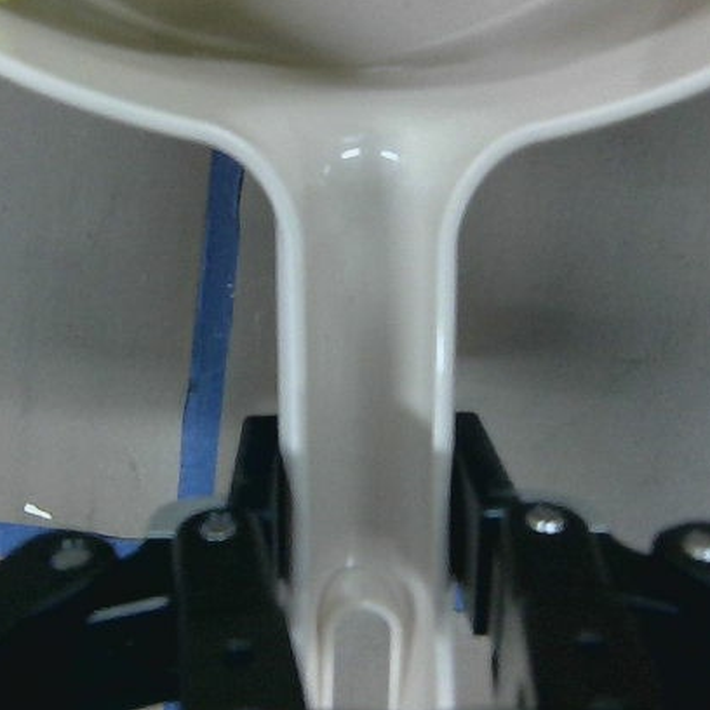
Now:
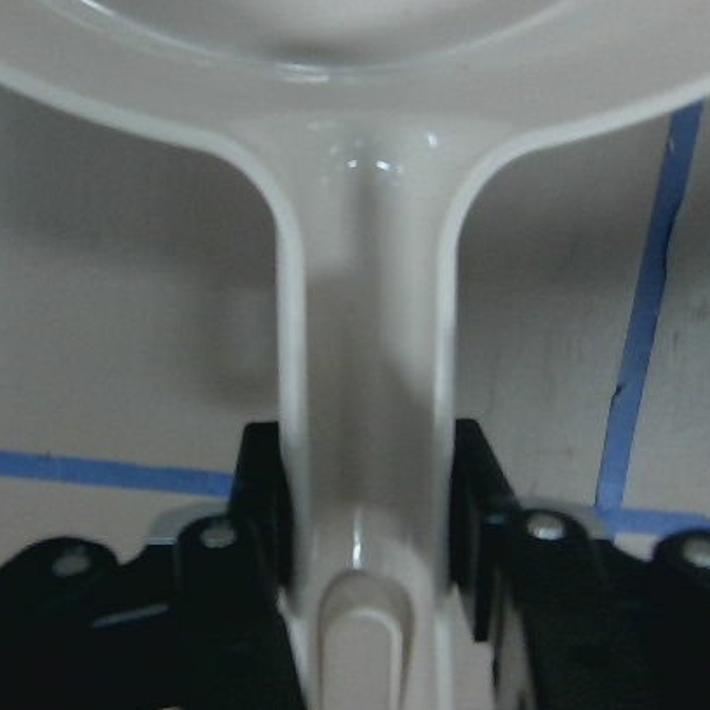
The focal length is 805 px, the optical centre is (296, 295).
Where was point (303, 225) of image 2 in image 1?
moved
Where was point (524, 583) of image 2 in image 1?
on the gripper
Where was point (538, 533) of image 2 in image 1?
on the gripper
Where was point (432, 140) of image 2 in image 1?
moved
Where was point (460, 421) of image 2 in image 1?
on the gripper
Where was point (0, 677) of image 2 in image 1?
on the gripper
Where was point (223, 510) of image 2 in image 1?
on the gripper
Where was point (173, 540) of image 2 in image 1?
on the gripper
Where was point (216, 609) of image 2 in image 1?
on the gripper
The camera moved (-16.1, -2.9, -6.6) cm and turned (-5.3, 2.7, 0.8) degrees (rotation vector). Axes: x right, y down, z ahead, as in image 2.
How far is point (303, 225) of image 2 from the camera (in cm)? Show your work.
Match in image 1: it moved, so can't triangulate
Estimated depth ≈ 14.6 cm
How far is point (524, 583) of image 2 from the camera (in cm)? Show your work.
Match in image 1: it moves with the camera, so can't triangulate
Estimated depth ≈ 9.5 cm
